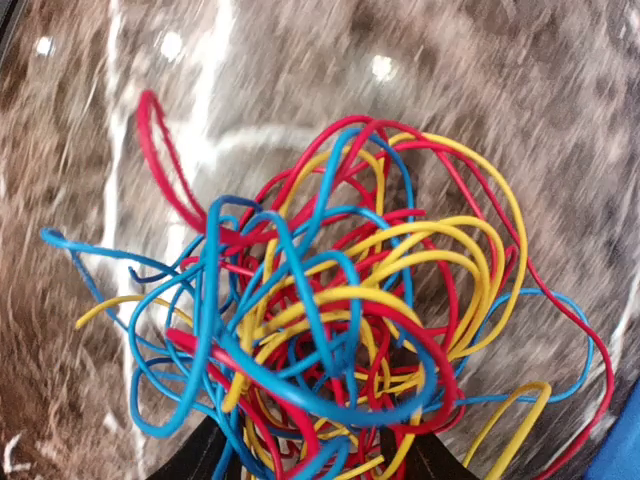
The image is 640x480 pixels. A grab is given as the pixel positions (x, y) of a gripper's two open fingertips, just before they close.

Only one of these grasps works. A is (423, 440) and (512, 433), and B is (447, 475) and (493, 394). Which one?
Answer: A

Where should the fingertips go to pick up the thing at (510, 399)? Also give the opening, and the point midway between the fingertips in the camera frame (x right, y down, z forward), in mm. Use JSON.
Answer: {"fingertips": [[457, 423], [499, 427]], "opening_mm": 21, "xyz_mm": [67, 74, 112]}

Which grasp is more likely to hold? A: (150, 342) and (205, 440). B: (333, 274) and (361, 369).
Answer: A

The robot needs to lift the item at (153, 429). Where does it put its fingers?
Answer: [[156, 359], [205, 428]]

